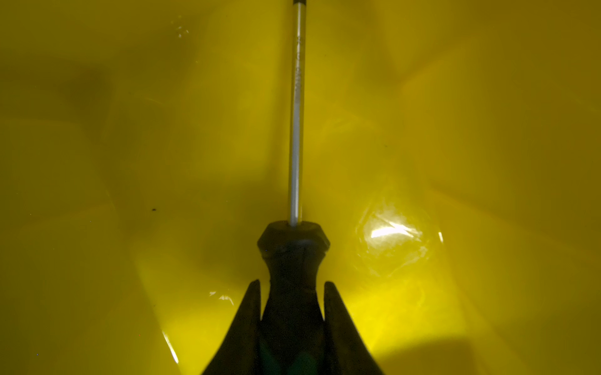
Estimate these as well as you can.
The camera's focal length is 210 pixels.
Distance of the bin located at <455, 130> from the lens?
6.9 centimeters.
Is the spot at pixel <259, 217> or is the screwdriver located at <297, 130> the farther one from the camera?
The spot at pixel <259, 217>.
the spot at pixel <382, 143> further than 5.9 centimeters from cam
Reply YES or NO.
YES.
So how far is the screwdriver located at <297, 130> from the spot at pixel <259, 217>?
4.7 centimeters.
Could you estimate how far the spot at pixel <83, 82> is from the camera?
10.4 centimeters.
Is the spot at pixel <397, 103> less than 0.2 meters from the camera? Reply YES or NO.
YES.
